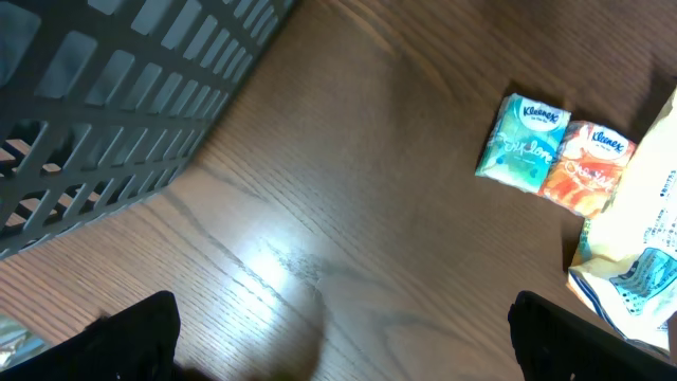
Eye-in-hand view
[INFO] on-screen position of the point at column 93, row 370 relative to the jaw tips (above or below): below
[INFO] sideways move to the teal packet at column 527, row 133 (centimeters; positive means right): +15.6
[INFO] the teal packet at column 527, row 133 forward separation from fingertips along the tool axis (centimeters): 20.8
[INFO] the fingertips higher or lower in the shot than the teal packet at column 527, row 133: lower
